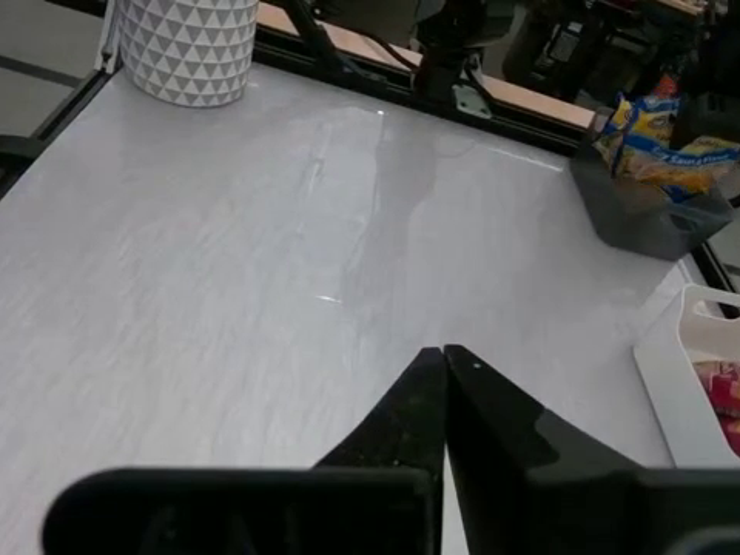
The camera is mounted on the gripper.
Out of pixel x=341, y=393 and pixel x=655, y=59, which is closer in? pixel x=341, y=393
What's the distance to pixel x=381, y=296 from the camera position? 42.7 cm
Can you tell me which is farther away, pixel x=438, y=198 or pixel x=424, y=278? pixel x=438, y=198
